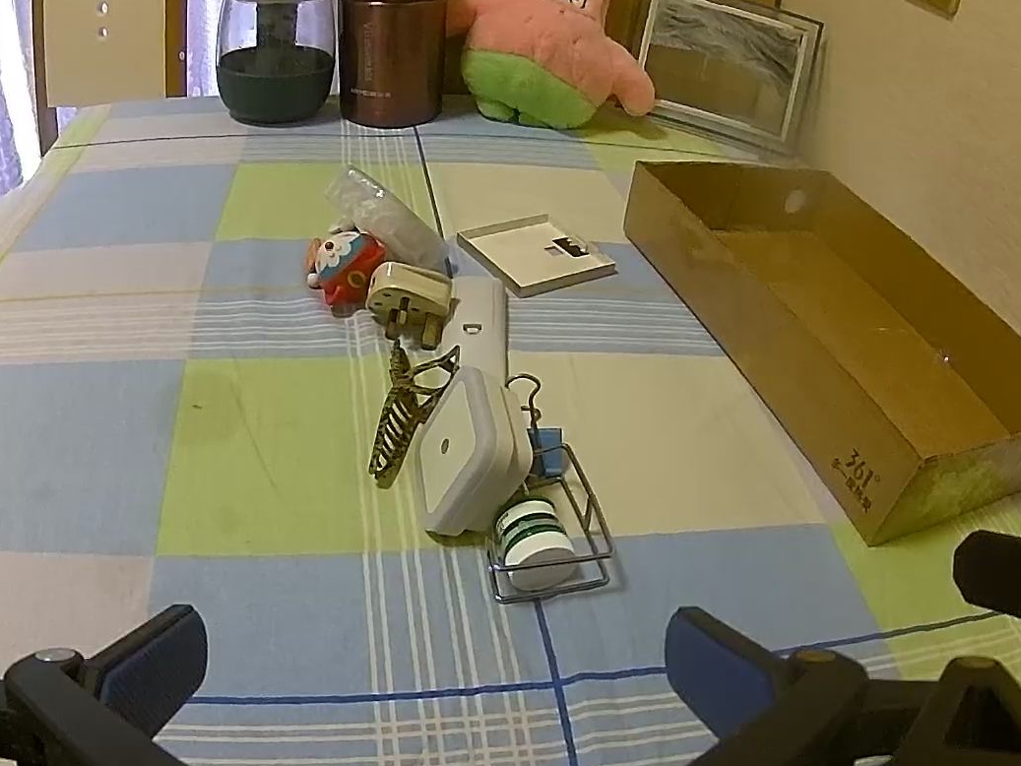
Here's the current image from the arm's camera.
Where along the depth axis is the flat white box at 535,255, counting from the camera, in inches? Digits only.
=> 20.9
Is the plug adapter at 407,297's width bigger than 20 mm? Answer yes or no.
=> yes
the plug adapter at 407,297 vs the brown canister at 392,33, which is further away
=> brown canister
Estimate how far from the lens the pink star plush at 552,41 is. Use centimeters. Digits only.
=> 64.3
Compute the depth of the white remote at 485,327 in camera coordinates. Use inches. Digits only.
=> 17.3
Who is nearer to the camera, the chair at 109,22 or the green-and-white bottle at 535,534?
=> green-and-white bottle
